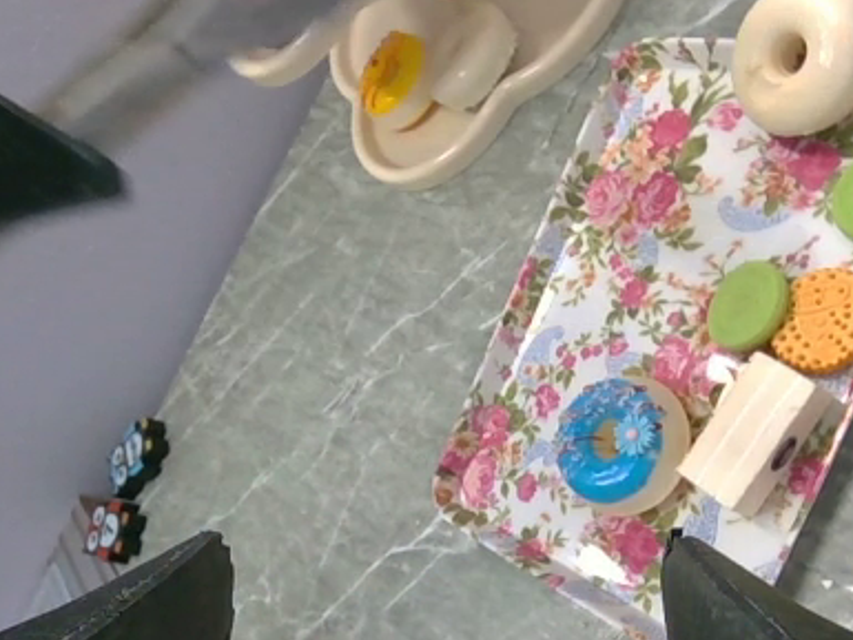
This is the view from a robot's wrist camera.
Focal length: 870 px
What's the fingertip-to-target distance if the target is the floral tray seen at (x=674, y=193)? I estimate 37.0 cm.
left or right of the gripper, the blue donut? right
How far does the blue donut lie from the point of view of this shot? About 41.8 cm.
